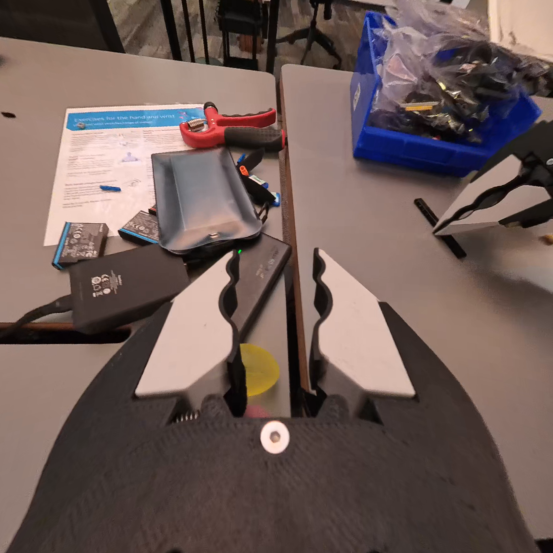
1. Say which is nearer to the lens: the blue bin near (419, 146) or the grey pouch near (200, 197).
[1] the grey pouch [2] the blue bin
1
2. Find the depth of the printed sheet near (90, 155).
[1] 47.4 cm [2] 33.1 cm
2
3. Say how much deeper pixel (317, 54) sits than pixel (362, 260).
[1] 408.3 cm [2] 195.3 cm
2
